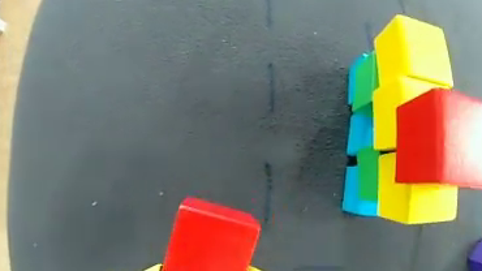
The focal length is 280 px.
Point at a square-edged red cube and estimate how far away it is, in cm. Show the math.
Position in the image: (212, 240)
Endpoints: (170, 235), (251, 258)
Size in the image = √((251 − 170)² + (258 − 235)²) = 84 px
Physical size ≈ 3.0 cm
Distance from the camera = focal length × physical size / size in the image = 280 × 3.0 / 84 = 10.0 cm
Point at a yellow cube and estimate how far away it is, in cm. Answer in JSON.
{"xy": [411, 203], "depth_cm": 8.5}
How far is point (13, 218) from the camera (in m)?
0.20
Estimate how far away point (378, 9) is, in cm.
17.2
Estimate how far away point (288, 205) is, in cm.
17.7
